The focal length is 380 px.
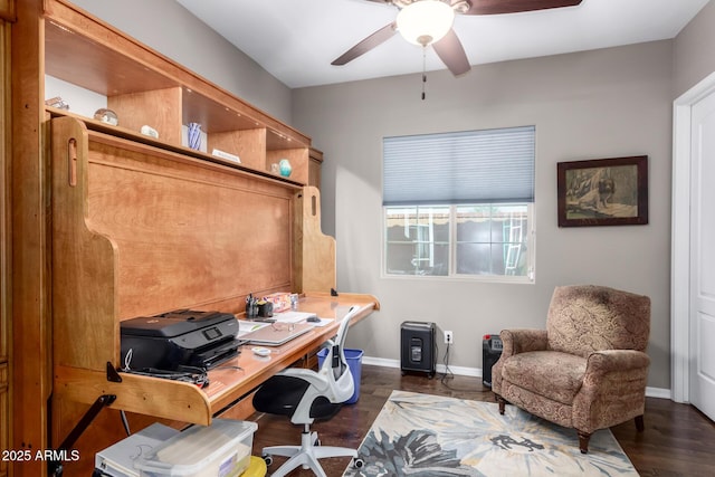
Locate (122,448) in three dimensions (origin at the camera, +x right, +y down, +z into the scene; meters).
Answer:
(-0.86, 0.77, 1.40)

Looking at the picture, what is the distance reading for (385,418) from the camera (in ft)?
8.55

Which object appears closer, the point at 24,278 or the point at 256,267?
the point at 24,278

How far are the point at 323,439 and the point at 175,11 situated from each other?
2827 mm

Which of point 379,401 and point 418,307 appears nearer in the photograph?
point 379,401

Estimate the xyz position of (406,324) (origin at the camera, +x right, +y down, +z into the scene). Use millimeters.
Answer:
(445, 788, 3486)

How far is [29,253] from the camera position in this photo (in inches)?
52.3

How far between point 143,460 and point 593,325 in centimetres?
272

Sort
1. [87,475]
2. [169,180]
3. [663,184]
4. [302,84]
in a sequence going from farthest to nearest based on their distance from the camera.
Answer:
[302,84] → [663,184] → [169,180] → [87,475]

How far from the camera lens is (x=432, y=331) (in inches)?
133

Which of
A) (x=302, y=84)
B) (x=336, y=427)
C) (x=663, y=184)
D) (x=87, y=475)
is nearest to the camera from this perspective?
(x=87, y=475)

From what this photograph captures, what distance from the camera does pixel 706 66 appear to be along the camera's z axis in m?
2.49

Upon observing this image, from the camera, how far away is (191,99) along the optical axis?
2.08 meters

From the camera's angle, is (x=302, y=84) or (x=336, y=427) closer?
(x=336, y=427)

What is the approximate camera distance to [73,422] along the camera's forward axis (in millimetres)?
1494

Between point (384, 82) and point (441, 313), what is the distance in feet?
7.37

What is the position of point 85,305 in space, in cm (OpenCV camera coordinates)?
(-94, 23, 131)

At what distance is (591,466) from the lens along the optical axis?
2057mm

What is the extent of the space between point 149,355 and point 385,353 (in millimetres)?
2604

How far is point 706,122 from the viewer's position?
105 inches

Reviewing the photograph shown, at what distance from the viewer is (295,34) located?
2.85 metres

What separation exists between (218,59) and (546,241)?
298cm

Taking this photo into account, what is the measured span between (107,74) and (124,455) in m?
1.60
